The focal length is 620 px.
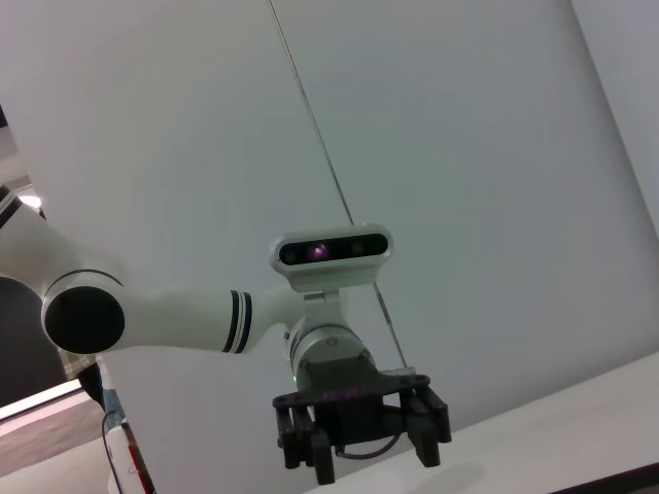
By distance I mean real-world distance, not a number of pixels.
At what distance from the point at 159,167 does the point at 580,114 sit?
0.602 m

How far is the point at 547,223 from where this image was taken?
907 mm

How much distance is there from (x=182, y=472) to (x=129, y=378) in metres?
0.153

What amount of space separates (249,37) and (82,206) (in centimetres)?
32.8

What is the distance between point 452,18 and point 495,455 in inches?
22.96

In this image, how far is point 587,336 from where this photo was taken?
0.910m

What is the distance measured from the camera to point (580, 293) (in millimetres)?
910

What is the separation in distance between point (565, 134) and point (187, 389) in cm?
64.9

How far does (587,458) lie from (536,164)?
42.8 centimetres

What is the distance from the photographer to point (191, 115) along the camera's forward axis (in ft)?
2.858

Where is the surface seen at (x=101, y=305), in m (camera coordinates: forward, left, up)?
(0.504, 0.189, -0.045)

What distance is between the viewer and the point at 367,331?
899 millimetres

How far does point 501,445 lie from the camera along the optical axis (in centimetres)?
73.1

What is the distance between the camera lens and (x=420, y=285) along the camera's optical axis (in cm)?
90.0

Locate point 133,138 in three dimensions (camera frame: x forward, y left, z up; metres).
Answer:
(0.869, 0.281, 0.153)

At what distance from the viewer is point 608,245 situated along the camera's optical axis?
2.989ft

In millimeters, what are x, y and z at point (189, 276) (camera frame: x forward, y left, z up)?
(879, 206, -39)

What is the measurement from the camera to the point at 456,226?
90.1 centimetres
